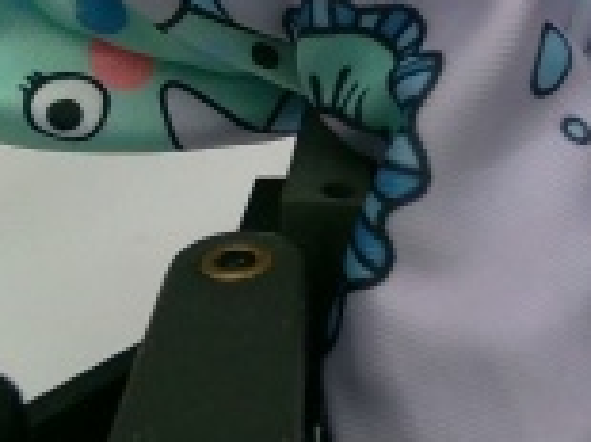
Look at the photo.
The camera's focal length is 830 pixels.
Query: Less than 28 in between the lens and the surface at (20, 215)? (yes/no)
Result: Yes
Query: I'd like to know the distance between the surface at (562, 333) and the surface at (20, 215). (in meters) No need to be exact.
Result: Approx. 0.27 m
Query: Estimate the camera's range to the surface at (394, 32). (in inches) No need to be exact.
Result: Approx. 3 in
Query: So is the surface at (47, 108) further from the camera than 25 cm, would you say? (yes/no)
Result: No
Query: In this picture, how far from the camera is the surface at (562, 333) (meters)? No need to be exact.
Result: Approx. 0.08 m
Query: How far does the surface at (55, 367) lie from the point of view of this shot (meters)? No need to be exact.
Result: Approx. 0.29 m
